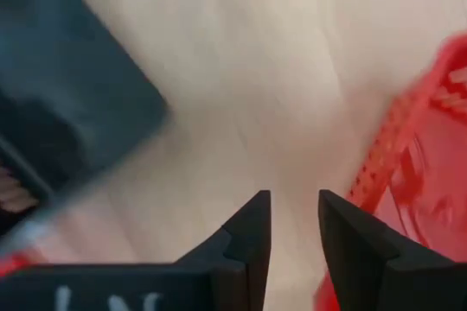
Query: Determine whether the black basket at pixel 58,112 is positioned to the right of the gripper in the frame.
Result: No.
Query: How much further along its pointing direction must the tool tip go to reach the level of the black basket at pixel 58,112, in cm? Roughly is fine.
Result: 5
